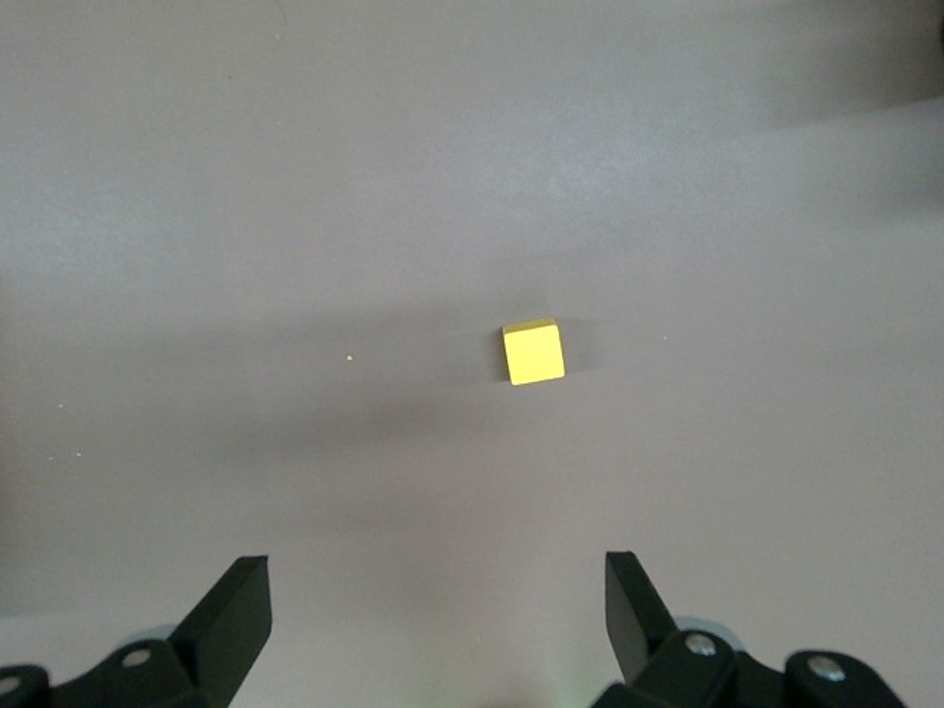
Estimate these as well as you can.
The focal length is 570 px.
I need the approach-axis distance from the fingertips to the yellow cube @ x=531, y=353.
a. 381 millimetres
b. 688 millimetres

a

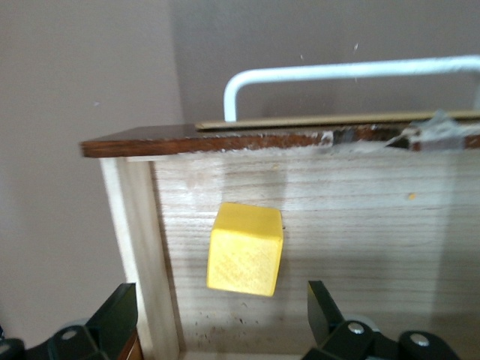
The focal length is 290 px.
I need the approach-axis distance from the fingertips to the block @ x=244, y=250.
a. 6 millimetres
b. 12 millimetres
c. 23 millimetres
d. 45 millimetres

d

